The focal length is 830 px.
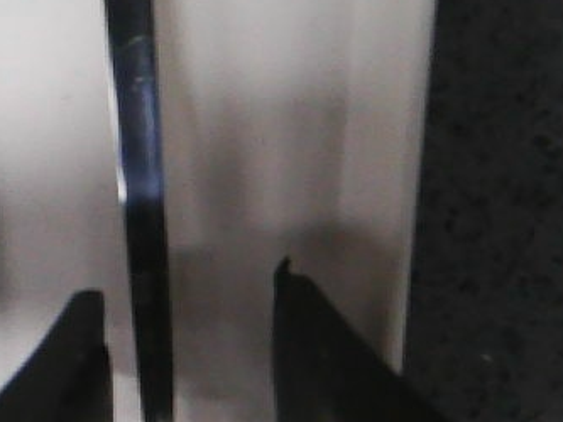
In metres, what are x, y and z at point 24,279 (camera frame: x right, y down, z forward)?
(-0.041, 0.011, 0.131)

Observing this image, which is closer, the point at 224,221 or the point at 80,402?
the point at 80,402

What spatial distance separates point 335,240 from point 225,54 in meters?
0.033

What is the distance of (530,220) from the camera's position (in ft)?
0.439

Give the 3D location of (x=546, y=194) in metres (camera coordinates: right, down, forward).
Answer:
(0.040, -0.003, 0.133)

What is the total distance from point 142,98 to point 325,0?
0.099ft

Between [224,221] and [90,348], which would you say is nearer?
[90,348]

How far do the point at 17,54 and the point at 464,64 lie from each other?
66 mm

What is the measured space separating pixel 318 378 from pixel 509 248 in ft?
0.184

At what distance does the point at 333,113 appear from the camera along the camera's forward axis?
12.4 centimetres

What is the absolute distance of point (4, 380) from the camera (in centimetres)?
13.6

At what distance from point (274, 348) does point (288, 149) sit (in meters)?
0.030

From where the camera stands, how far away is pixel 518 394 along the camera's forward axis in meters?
0.143

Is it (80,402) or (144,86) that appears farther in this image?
(144,86)

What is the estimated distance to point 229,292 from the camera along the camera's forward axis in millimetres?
133

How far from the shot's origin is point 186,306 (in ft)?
0.436

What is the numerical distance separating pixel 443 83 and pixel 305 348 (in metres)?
0.051

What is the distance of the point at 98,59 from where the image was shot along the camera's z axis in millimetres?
120

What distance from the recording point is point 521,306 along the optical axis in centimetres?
13.8

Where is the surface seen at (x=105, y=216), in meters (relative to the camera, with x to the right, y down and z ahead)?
(-0.027, 0.001, 0.128)

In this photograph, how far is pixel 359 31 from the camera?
0.395 feet
